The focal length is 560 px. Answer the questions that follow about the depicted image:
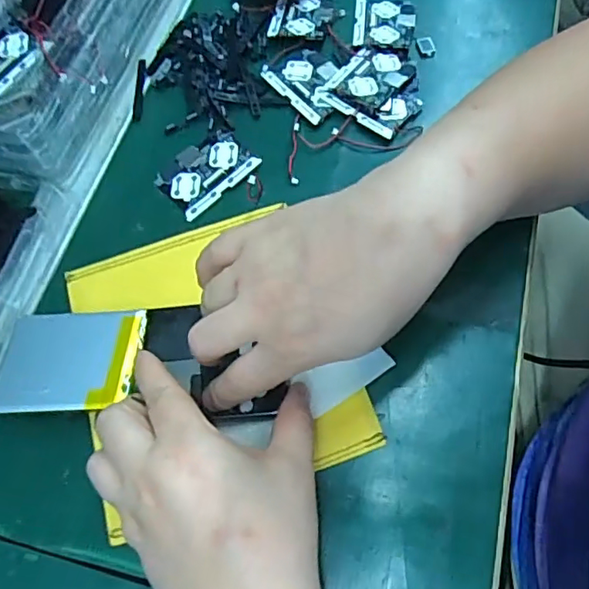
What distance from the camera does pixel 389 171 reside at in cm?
25.4

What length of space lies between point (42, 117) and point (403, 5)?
0.29m

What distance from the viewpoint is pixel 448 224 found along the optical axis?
244mm

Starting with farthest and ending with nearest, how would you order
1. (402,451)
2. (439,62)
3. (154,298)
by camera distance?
(439,62) > (154,298) > (402,451)

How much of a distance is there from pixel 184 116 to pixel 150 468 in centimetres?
27.1

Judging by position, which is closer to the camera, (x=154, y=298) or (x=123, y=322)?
(x=123, y=322)

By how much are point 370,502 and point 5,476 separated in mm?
204

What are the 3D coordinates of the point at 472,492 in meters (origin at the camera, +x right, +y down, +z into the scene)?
(0.095, 0.106, 0.291)

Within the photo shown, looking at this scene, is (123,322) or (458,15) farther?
(458,15)

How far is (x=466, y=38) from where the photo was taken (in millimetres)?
432

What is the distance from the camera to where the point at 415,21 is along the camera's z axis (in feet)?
1.43

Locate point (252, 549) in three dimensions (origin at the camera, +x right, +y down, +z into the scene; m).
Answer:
(-0.017, 0.104, 0.227)

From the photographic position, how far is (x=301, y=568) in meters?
0.23

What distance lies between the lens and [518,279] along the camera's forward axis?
1.111 feet

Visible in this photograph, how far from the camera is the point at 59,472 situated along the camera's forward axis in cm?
31.7

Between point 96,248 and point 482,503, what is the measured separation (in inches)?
11.28

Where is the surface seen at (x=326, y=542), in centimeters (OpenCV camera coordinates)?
(1.7, 12.9, 28.9)

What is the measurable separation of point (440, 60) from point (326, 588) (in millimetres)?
372

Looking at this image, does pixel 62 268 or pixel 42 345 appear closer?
pixel 42 345

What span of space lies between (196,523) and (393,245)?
14.3 cm

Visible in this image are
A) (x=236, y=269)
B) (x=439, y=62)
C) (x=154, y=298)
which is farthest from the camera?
(x=439, y=62)

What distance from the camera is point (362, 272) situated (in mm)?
243

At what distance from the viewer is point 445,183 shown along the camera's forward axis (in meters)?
0.24
